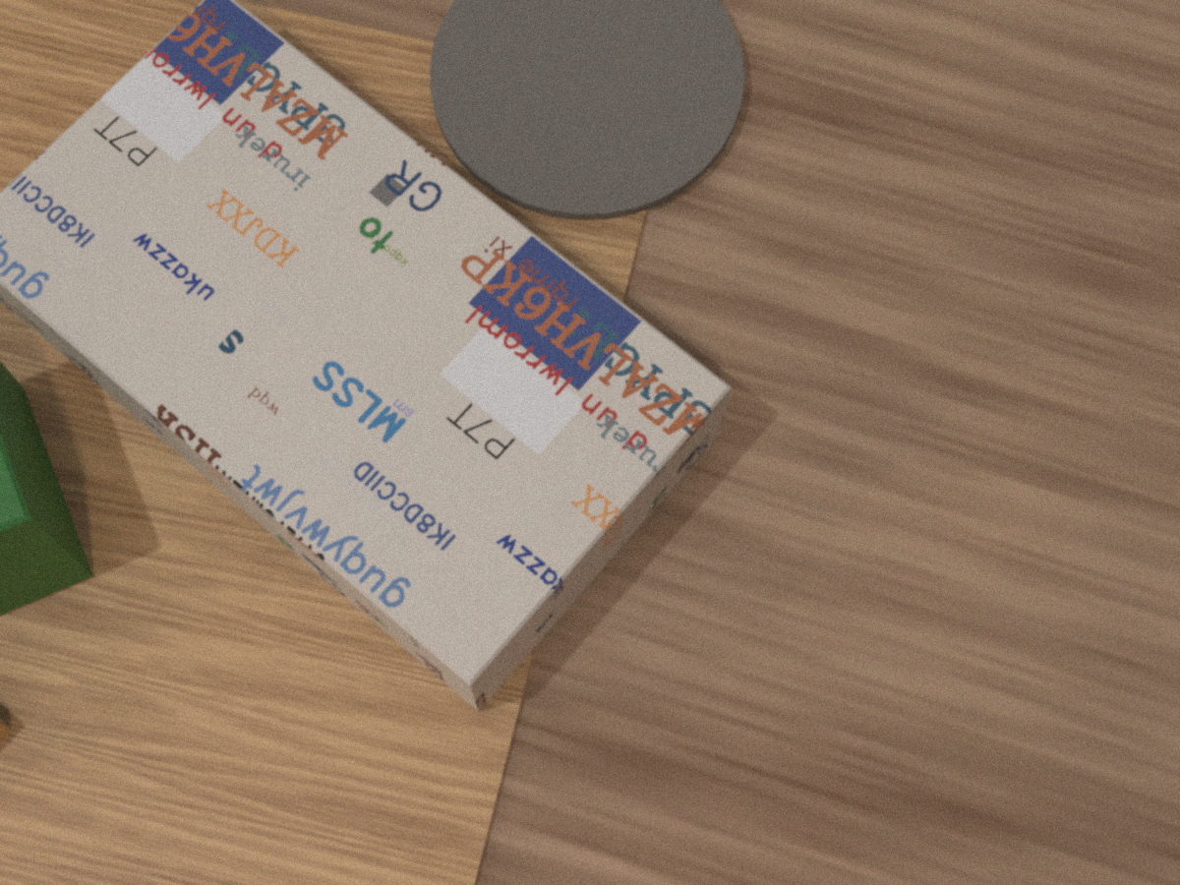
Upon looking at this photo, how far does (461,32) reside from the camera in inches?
20.03

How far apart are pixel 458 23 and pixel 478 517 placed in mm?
162

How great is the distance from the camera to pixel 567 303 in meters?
0.45

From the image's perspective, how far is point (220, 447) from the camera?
0.43m

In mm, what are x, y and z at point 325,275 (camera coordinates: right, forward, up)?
(-67, 448, 42)

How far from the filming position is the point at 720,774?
0.45 meters

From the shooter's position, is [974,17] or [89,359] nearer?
[89,359]

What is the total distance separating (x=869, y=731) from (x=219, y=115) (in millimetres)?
233

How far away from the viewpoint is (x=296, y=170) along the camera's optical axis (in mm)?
458

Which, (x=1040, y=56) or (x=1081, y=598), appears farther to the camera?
(x=1040, y=56)

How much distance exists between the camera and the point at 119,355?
441 millimetres

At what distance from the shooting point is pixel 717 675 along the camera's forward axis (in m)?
0.46

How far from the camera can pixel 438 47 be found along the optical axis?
19.96 inches

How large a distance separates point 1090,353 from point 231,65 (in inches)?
9.67

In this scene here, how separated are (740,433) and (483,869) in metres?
0.13

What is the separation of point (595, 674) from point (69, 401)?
0.16 metres

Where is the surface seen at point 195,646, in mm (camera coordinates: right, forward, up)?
(-102, 455, -53)

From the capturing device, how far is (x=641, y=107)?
0.50 metres

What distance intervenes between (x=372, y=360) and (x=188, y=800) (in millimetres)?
120

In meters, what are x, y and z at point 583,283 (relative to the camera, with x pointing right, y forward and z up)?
(-0.002, 0.448, 0.040)
